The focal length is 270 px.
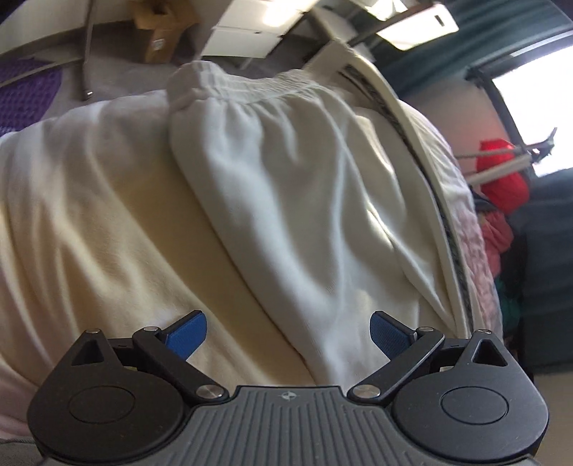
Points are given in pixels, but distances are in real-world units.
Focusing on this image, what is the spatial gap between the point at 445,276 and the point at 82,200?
454 mm

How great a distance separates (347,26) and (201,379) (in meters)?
1.679

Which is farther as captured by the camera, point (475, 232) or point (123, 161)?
point (475, 232)

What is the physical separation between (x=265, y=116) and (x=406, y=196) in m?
0.240

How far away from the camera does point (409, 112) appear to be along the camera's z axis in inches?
20.22

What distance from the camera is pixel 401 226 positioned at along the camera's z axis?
12.24 inches

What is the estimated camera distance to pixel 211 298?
0.169m

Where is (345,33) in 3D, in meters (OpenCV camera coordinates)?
(0.296, -1.115, 1.028)

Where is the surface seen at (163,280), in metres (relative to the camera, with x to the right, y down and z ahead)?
(-0.077, 0.019, 0.151)

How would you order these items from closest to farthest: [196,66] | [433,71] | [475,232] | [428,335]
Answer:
[428,335], [196,66], [475,232], [433,71]

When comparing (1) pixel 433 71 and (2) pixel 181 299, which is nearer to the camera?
(2) pixel 181 299

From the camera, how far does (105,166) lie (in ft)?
0.497

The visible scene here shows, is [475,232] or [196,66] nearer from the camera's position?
[196,66]

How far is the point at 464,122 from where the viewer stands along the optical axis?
1303 mm

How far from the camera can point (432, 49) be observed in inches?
44.45

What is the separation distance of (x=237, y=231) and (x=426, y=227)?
0.304m

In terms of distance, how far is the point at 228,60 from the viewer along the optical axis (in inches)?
42.70

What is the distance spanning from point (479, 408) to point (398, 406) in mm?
22

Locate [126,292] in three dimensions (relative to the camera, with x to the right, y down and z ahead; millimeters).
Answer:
(-93, 25, 131)

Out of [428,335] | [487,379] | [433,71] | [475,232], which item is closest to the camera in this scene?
[487,379]

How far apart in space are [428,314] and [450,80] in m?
1.689

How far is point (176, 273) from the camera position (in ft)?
0.522

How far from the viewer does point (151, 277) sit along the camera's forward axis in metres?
0.146
